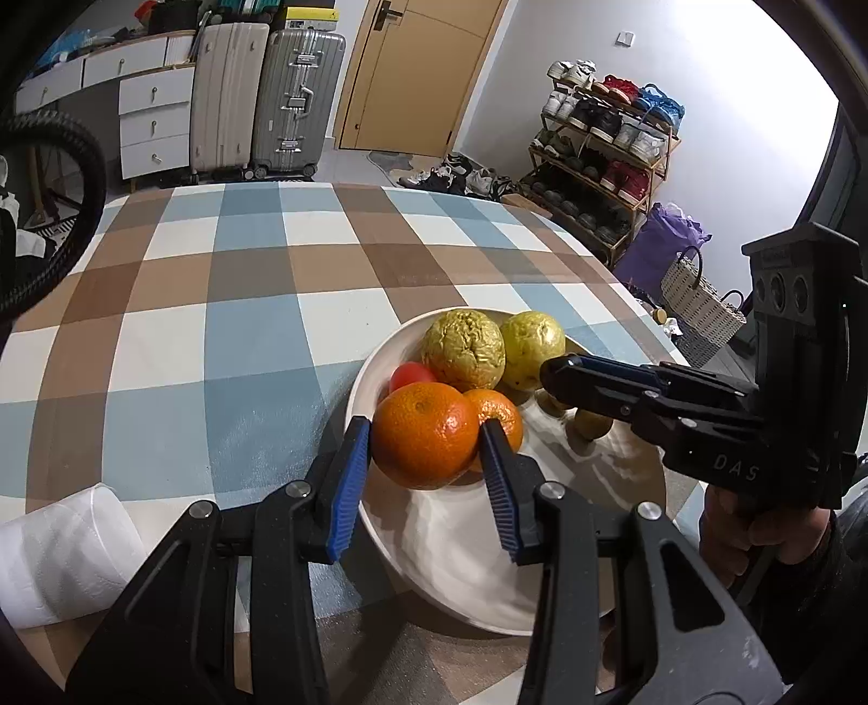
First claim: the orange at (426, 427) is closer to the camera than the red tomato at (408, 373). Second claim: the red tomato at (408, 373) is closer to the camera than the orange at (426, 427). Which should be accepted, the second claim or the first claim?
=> the first claim
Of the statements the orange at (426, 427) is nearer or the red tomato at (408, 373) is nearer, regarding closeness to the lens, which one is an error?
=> the red tomato is nearer
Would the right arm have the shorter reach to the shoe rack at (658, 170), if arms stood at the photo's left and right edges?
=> yes
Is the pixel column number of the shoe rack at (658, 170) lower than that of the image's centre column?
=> no
